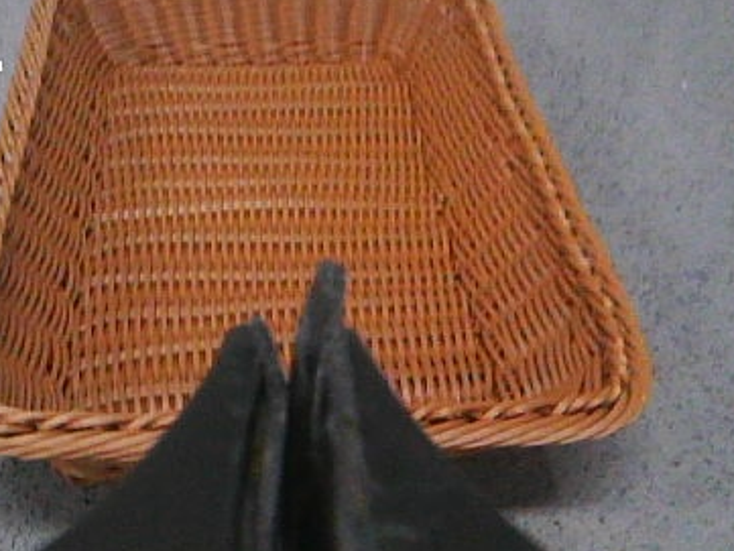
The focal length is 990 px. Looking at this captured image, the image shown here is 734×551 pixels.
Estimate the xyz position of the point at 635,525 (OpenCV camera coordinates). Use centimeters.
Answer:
(9.8, 9.1, 39.0)

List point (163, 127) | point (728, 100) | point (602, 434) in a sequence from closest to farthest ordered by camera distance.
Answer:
1. point (602, 434)
2. point (163, 127)
3. point (728, 100)

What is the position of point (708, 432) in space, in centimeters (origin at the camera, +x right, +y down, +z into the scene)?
(13.7, 6.2, 42.5)

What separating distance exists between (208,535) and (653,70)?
1.993 feet

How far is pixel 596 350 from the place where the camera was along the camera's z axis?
1.222 ft

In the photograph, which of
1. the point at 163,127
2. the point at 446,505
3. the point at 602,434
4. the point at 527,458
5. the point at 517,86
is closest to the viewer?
the point at 446,505

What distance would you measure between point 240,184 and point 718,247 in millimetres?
239

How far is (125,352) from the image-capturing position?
410mm

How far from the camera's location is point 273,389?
0.110 meters

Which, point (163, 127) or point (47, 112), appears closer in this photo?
point (47, 112)

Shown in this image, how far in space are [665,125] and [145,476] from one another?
0.547 metres

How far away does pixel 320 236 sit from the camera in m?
0.471

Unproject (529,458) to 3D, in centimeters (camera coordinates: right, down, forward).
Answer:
(6.3, 7.0, 40.4)

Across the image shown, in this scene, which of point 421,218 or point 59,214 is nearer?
point 59,214

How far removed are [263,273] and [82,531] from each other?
376mm

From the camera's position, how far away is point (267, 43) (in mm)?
577

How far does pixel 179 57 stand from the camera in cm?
57.1

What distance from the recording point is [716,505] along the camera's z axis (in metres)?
0.399

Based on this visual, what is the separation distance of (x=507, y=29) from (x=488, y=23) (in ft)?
0.468

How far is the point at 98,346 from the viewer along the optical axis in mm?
411

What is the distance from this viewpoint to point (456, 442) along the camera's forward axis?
1.078 ft

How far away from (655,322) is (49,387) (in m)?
0.266

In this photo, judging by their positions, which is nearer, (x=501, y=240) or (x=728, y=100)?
(x=501, y=240)
